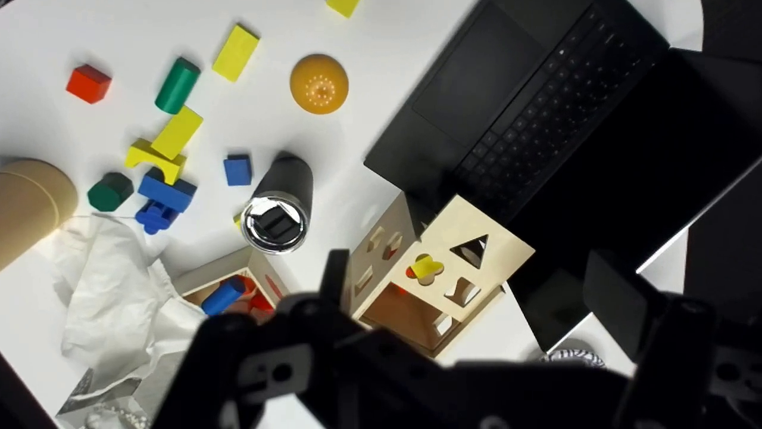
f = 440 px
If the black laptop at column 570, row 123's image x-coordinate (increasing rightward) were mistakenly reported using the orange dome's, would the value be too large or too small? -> too small
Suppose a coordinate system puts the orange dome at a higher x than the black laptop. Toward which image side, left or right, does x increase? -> left
